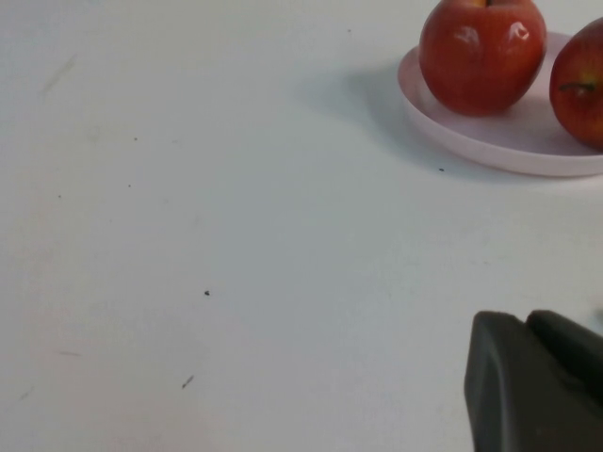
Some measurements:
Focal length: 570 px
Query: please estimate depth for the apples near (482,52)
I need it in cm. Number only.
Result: 34.8
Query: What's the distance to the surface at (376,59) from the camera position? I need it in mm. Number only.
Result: 470
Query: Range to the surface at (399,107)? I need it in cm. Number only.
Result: 41.1
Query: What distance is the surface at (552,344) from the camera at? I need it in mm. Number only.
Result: 96
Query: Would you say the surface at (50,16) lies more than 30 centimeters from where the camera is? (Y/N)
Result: Y.
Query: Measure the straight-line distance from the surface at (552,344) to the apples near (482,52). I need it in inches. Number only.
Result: 11.5
